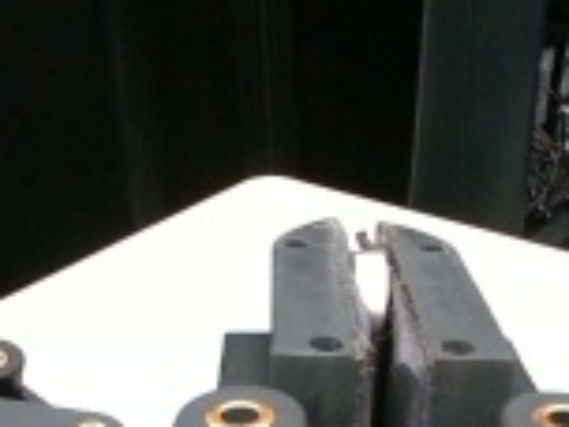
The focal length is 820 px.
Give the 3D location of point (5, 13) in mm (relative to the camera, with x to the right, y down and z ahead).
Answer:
(-451, -322, 1340)

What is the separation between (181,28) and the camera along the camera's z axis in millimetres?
1529

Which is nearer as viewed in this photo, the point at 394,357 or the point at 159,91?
the point at 394,357

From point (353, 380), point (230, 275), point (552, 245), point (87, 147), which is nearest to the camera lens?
point (353, 380)

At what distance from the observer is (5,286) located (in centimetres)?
144.1

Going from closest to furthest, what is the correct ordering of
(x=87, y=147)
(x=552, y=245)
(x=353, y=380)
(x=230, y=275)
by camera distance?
(x=353, y=380) → (x=230, y=275) → (x=87, y=147) → (x=552, y=245)

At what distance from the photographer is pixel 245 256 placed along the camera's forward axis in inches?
22.42

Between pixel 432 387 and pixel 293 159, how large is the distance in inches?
61.26

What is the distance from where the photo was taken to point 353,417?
3.12 inches

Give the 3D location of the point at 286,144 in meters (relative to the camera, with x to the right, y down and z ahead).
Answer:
(0.004, -0.132, 1.601)

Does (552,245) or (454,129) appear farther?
(552,245)

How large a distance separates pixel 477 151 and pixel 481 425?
1.569 m

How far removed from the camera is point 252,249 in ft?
1.892

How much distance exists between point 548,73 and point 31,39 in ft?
3.453

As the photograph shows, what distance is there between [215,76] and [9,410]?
4.842ft

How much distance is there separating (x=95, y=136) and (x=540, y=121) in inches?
36.53

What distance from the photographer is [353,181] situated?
1590 mm

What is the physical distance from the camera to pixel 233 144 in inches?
63.54

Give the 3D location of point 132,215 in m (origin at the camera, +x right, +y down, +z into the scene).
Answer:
(-0.297, 0.006, 1.602)

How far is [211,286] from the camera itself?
0.531 metres

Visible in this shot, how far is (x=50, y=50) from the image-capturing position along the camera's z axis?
4.618 ft

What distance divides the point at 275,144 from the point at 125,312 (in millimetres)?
1097

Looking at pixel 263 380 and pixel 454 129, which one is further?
pixel 454 129
